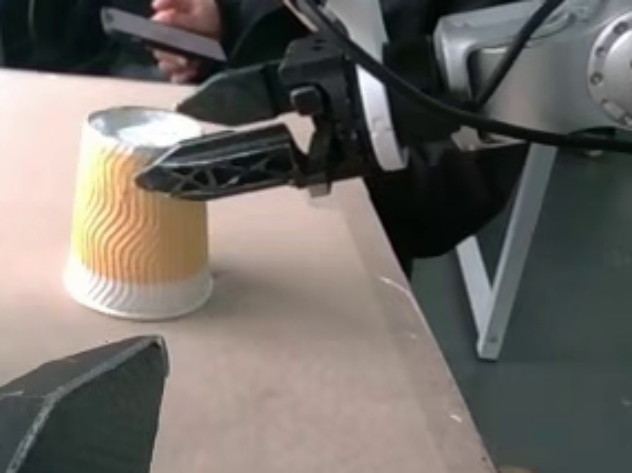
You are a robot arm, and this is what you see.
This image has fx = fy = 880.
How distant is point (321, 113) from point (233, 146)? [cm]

4.3 centimeters

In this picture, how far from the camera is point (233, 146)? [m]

0.397 meters

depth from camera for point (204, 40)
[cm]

108.3 centimeters

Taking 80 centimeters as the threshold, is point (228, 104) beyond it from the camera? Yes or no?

no

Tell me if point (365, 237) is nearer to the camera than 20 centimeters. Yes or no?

no

